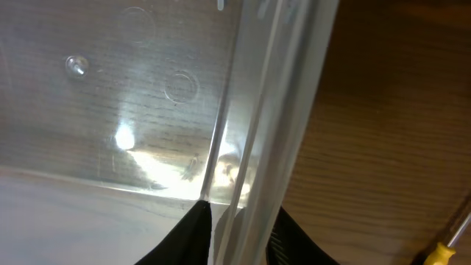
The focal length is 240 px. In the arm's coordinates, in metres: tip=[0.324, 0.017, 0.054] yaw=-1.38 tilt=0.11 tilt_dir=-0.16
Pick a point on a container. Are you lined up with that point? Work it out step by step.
Container: pixel (157, 89)
Spot straight below the gripper: (230, 150)
Error right in the image ≈ -0.044 m
Error up in the image ≈ 0.041 m
Image right, in the arm's axes = (cos(yaw), sin(yaw)) = (cos(-1.38), sin(-1.38)) = (0.190, -0.982)
Image up, in the arm's axes = (-sin(yaw), cos(yaw)) = (0.982, 0.190)
Move = error right × image right + error up × image up = -0.044 × (0.190, -0.982) + 0.041 × (0.982, 0.190) = (0.032, 0.051) m
New position = tip + move = (0.324, 0.017) + (0.032, 0.051) = (0.356, 0.068) m
Length of the move = √(0.032² + 0.051²) = 0.060 m
Lined up (within 0.02 m)? 0.060 ≥ 0.02, so no
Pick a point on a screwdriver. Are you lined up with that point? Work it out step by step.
Screwdriver: pixel (442, 250)
Spot straight below the gripper: (230, 150)
Error right in the image ≈ 0.162 m
Error up in the image ≈ -0.080 m
Image right, in the arm's axes = (cos(yaw), sin(yaw)) = (cos(-1.38), sin(-1.38)) = (0.190, -0.982)
Image up, in the arm's axes = (-sin(yaw), cos(yaw)) = (0.982, 0.190)
Move = error right × image right + error up × image up = 0.162 × (0.190, -0.982) + (-0.080) × (0.982, 0.190) = (-0.048, -0.174) m
New position = tip + move = (0.324, 0.017) + (-0.048, -0.174) = (0.276, -0.157) m
Length of the move = √((-0.048)² + (-0.174)²) = 0.180 m
Lined up (within 0.02 m)? 0.180 ≥ 0.02, so no
